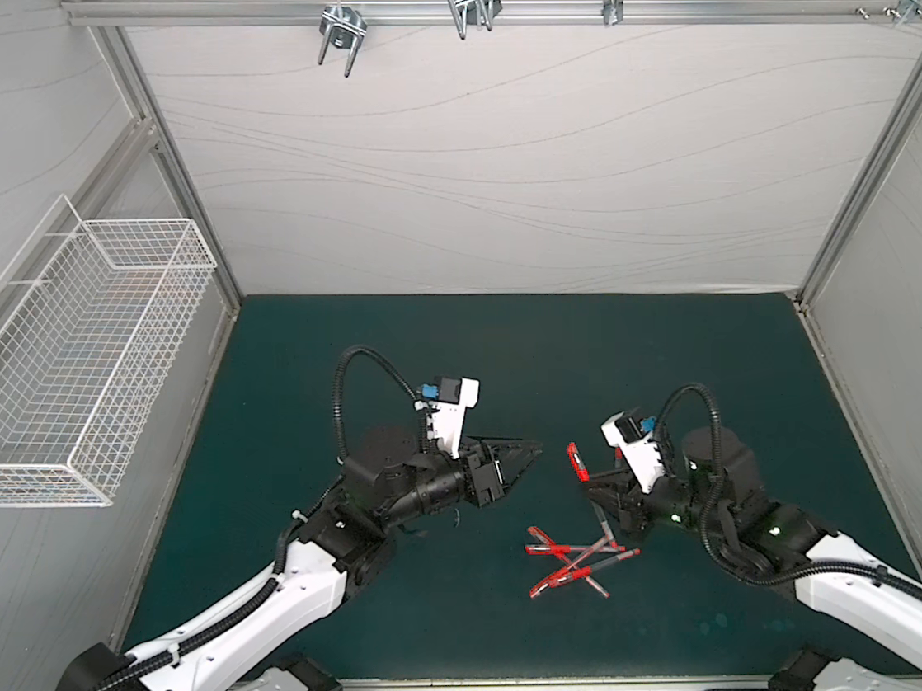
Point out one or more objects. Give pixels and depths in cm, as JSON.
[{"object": "white wire basket", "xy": [41, 397], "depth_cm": 69.0}]
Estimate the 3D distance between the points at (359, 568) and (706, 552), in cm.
34.9
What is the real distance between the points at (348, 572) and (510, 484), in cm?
20.3
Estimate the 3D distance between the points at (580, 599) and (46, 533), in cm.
69.4
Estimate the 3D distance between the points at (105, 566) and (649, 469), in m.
0.77
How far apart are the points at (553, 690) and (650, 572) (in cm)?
21.3
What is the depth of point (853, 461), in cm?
101.5
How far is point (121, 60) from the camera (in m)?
0.87
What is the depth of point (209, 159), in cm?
102.0
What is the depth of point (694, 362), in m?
1.17
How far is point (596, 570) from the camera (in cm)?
87.8
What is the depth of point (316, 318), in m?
1.22
